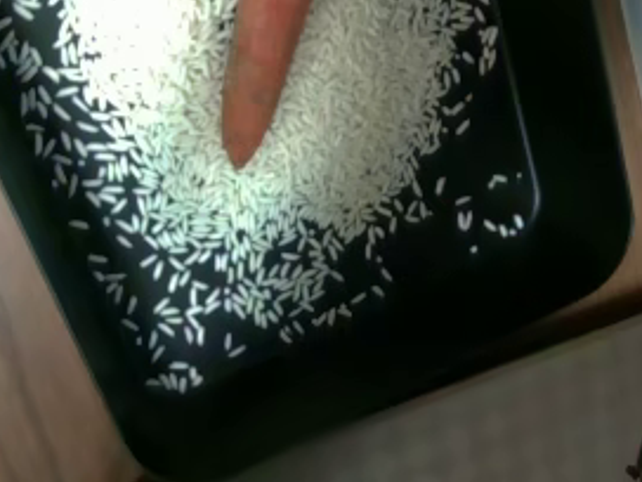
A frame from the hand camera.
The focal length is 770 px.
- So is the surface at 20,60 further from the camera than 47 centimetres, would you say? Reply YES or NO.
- NO.
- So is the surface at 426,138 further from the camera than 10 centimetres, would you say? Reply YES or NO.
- YES.
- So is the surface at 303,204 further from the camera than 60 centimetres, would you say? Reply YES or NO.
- NO.
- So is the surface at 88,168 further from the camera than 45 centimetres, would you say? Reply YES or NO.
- NO.
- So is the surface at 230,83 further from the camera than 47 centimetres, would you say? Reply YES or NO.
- NO.
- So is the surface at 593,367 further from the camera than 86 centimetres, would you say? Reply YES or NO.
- NO.
